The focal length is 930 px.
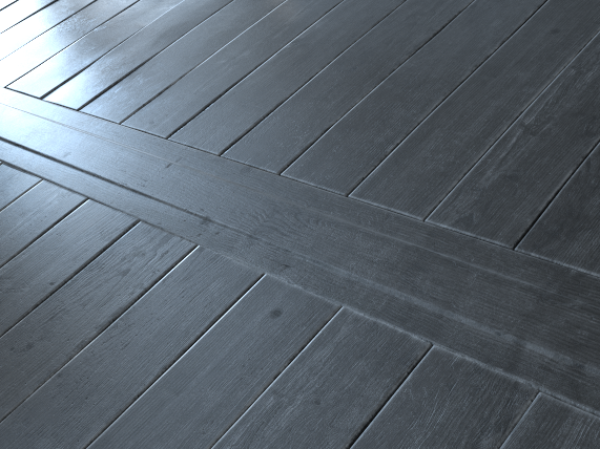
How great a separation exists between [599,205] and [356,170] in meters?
0.46

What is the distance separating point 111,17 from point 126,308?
1.28m

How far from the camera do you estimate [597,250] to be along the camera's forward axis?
134 cm

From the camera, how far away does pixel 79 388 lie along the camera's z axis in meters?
1.48

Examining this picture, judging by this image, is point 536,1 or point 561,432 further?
point 536,1

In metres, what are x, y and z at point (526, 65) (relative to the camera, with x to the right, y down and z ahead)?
(0.45, -0.31, 1.77)

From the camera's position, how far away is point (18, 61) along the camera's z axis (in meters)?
2.56

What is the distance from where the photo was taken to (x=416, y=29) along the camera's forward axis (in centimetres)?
202

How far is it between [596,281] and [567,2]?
0.84 metres

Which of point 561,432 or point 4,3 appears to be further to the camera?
point 4,3

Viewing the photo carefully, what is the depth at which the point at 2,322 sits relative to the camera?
1666 mm

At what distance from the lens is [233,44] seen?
224 centimetres

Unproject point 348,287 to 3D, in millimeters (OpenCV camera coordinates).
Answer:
(75, 97, 1450)

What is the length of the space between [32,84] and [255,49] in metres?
0.63

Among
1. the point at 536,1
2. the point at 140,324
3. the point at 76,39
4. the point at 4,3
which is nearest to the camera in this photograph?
the point at 140,324

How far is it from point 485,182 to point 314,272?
33 centimetres

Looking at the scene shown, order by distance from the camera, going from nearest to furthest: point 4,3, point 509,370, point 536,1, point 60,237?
point 509,370 < point 60,237 < point 536,1 < point 4,3

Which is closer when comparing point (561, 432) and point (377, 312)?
point (561, 432)

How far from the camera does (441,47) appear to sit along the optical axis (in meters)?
1.93

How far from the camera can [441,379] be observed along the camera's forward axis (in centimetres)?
126

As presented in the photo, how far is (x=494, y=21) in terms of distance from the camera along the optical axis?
195cm

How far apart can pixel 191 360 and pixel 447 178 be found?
52 centimetres

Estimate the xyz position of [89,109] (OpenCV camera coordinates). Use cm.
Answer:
(-49, -27, 220)
